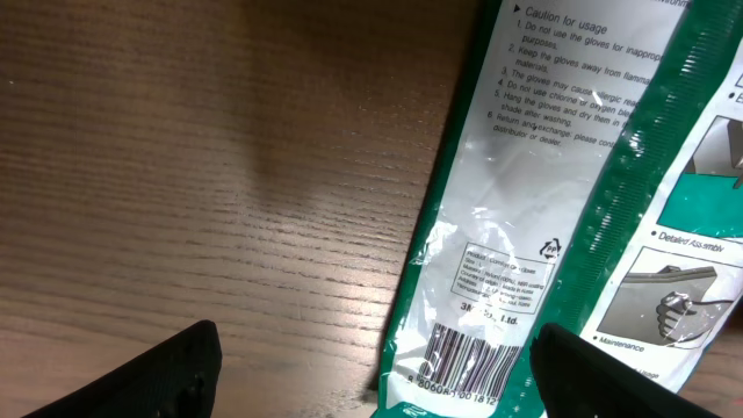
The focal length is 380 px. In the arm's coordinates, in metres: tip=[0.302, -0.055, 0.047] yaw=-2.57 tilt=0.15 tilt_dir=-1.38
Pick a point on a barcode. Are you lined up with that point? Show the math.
Barcode: at (468, 366)
Going straight down, the gripper lands at: (364, 249)
Offset right in the picture ~ 0.042 m
Offset up in the picture ~ -0.046 m
Picture right, in the arm's axes = (cos(yaw), sin(yaw)) = (cos(-2.57), sin(-2.57)) = (-0.841, -0.541)
Picture up, in the arm's axes = (-sin(yaw), cos(yaw)) = (0.541, -0.841)
Move = offset right * picture right + offset up * picture up = 0.042 * (-0.841, -0.541) + (-0.046) * (0.541, -0.841) = (-0.060, 0.016) m
Target = tip + move = (0.302, -0.055) + (-0.060, 0.016) = (0.242, -0.039) m
Distance to move = sqrt((-0.060)**2 + 0.016**2) = 0.062 m
Lined up (within 0.02 m)? 0.062 >= 0.02, so no
